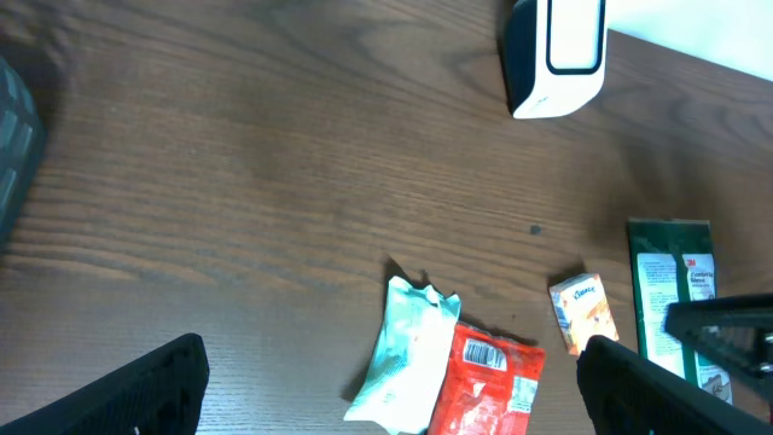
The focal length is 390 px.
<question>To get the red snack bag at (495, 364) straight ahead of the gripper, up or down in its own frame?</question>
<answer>down</answer>
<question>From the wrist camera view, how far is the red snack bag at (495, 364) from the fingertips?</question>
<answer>30.5 centimeters</answer>
